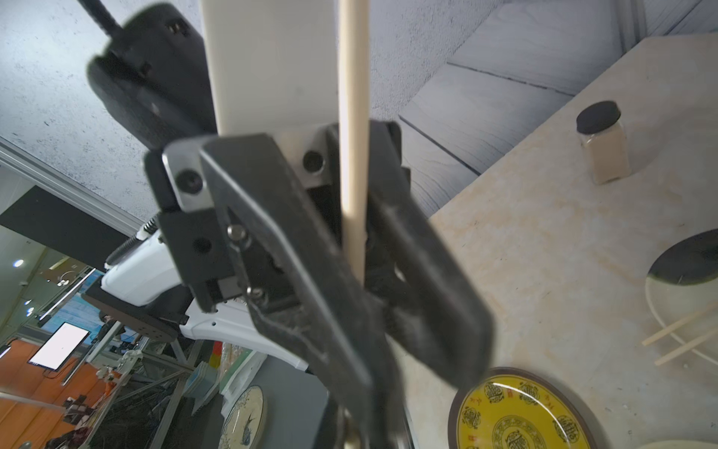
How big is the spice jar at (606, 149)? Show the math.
Actual span ≈ 10.4 cm
Edge pixels: (593, 104), (615, 178)
Apparent span = √((615 - 593)² + (178 - 104)²) = 77 px
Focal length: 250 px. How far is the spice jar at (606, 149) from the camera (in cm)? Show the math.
Distance = focal length × actual span / apparent span = 250 × 10.4 / 77 = 33.8 cm
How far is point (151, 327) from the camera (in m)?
0.322
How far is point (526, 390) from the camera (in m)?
0.305
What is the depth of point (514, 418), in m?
0.301
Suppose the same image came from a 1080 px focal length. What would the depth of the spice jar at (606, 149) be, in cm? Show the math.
Distance = focal length × actual span / apparent span = 1080 × 10.4 / 77 = 145.9 cm
